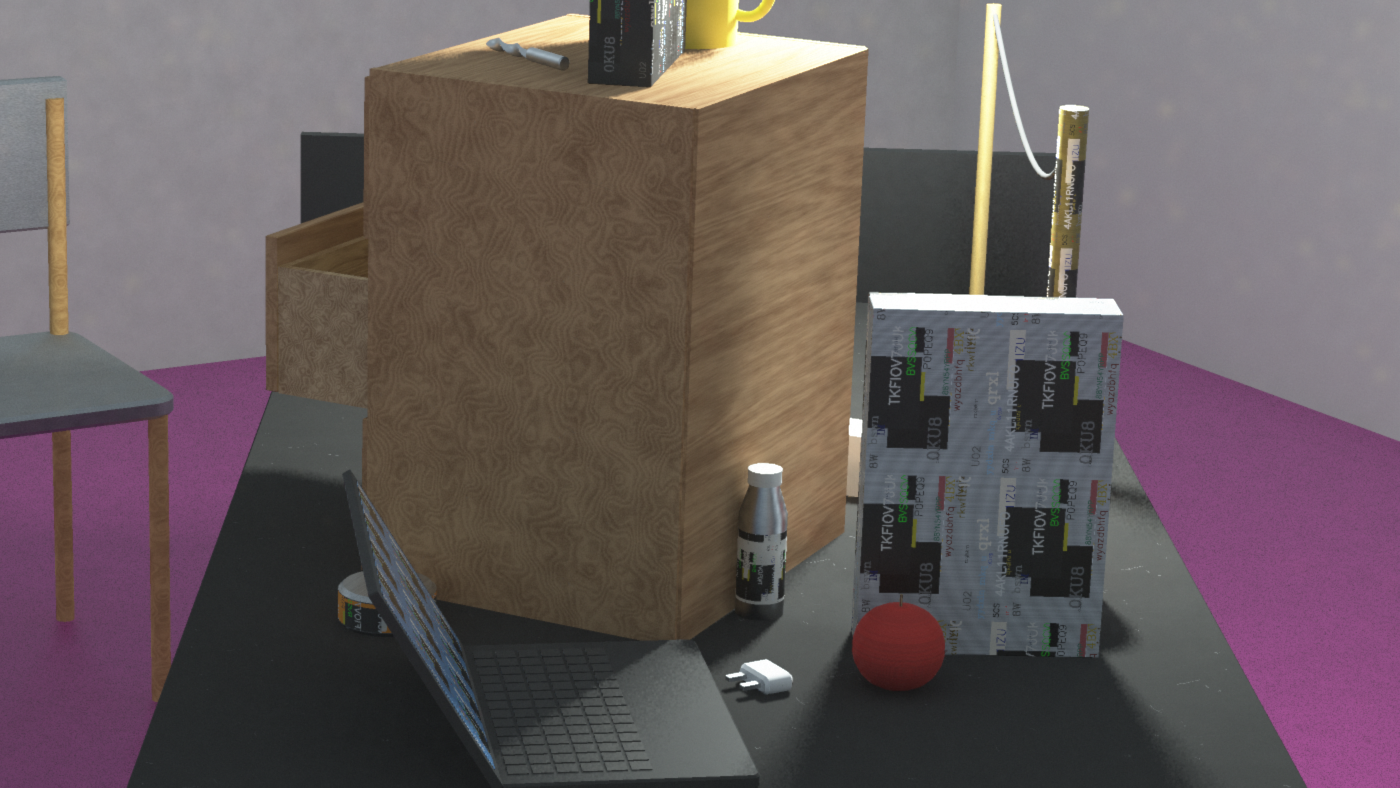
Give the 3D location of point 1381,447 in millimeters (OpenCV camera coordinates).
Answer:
(1311, 103, 6039)

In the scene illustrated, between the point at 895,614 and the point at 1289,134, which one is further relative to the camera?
the point at 1289,134

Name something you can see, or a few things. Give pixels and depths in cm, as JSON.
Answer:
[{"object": "box", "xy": [989, 467], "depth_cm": 265.2}, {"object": "laptop", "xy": [558, 693], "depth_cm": 254.3}]

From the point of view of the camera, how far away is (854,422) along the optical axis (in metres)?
3.143

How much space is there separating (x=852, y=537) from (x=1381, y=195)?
3309 mm

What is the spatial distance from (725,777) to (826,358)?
61.2 cm

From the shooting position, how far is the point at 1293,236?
6.270 meters

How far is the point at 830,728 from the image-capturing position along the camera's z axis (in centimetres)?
252.6

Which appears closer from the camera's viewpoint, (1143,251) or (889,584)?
(889,584)

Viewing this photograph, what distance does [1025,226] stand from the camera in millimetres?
3859

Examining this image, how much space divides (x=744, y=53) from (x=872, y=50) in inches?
166.23

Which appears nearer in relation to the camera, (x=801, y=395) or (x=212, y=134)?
(x=801, y=395)

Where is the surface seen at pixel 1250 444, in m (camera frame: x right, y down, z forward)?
(1.057, 0.097, 6.028)

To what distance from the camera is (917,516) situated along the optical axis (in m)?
2.663

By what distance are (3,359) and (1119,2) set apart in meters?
2.899

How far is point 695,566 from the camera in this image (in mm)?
2699

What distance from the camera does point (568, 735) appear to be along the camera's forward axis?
246.0 cm

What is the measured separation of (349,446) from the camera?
322.2cm
